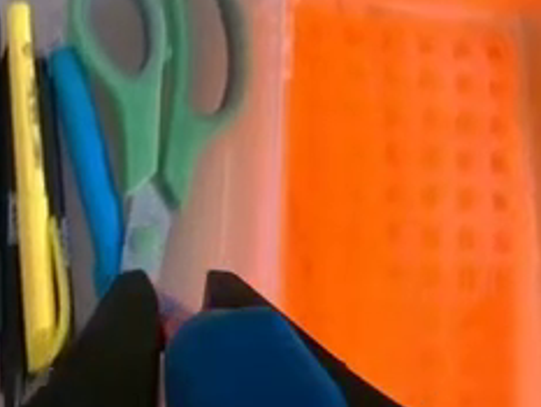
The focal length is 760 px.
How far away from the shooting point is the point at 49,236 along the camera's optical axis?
0.264 meters

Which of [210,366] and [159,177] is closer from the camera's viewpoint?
[210,366]

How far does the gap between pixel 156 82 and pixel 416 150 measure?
0.391 ft

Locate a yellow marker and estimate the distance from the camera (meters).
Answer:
(33,184), 0.264 meters

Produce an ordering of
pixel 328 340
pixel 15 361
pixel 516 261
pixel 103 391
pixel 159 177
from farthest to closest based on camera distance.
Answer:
pixel 516 261, pixel 328 340, pixel 159 177, pixel 15 361, pixel 103 391

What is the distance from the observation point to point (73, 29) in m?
0.276

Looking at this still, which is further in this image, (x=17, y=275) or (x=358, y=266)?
(x=358, y=266)

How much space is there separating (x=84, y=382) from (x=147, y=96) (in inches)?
8.83

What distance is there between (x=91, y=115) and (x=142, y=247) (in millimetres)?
54

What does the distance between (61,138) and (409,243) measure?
0.150 m

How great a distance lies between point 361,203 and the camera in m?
0.327

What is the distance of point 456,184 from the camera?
0.344m

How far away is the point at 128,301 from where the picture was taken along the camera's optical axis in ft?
0.305

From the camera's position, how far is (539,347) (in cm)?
33.9

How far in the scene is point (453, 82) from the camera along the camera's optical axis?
13.84 inches

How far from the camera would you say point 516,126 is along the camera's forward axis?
35.5 cm

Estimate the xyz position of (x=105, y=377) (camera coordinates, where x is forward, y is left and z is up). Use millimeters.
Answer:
(70, 16, -17)

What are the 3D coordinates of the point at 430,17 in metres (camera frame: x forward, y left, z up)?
(0.351, -0.068, 0.082)
